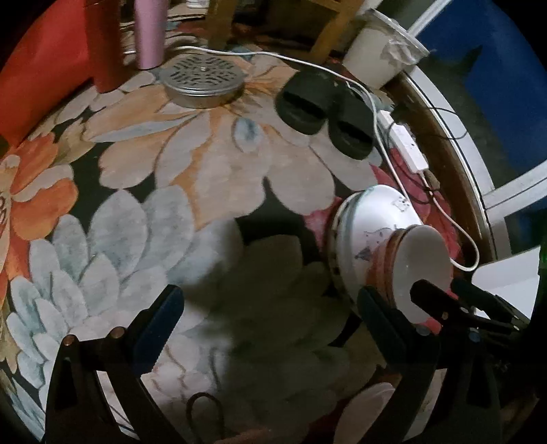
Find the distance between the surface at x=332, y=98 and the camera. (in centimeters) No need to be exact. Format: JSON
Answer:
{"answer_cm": 32}
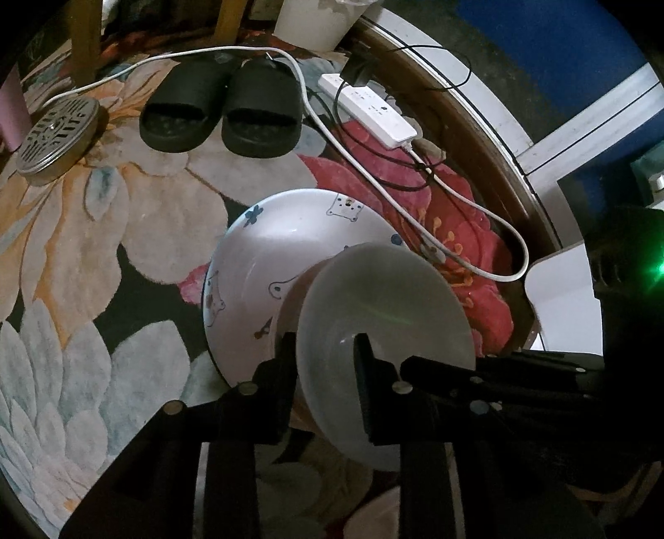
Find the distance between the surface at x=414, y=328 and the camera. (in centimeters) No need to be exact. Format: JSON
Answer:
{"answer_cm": 15}
